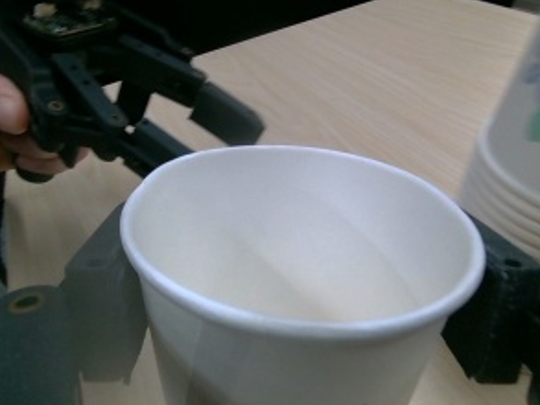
Operator: Depth of the point at [417, 115] from the viewer?
Options: 69.5 cm | 9.3 cm | 35.5 cm | 18.1 cm
Robot: 35.5 cm
Operator: Quick sanity check: the cup at [301, 243] more than 20 cm out from the camera?
Options: No | Yes
Robot: No
Operator: How much farther into the scene does the point at [4, 155] lie than the point at [268, 264]?
Options: 17.5 cm | 11.5 cm | 26.5 cm | 40.2 cm
Robot: 11.5 cm
Operator: Depth to the point at [358, 96], please.
Options: 85.1 cm | 187.0 cm | 38.7 cm | 17.6 cm
Robot: 38.7 cm
